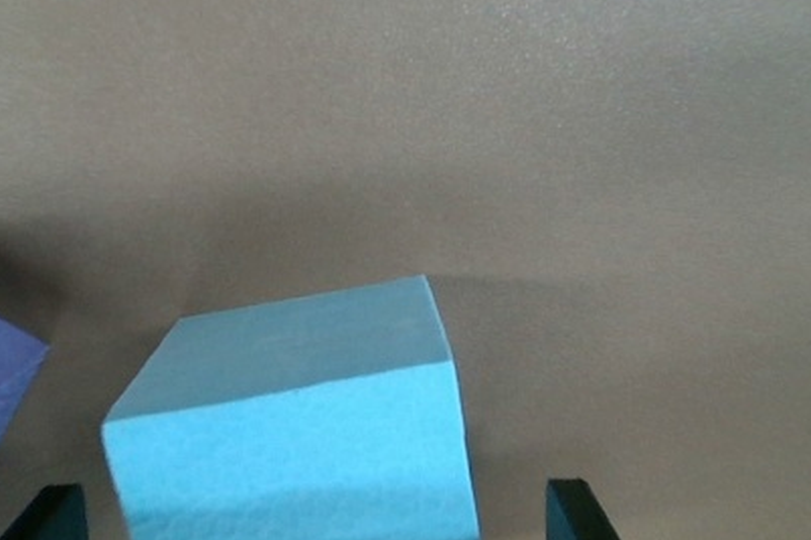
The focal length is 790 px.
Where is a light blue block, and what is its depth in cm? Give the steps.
Pixel: (304, 514)
Endpoints: (130, 535), (472, 478)
Size in pixels = √((472 - 130)² + (535 - 478)²) = 347 px
True size ≈ 5.7 cm
Distance = focal length × true size / size in pixels = 790 × 5.7 / 347 = 13.0 cm
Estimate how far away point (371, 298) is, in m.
0.17
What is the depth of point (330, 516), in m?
0.13
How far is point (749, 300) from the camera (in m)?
0.19
